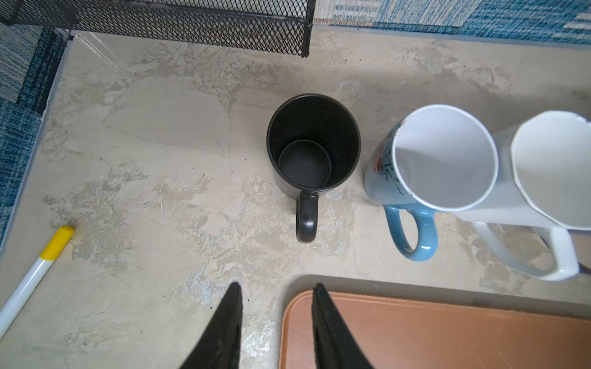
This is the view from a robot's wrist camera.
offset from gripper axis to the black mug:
right by 0.037 metres and up by 0.023 metres
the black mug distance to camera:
0.246 metres
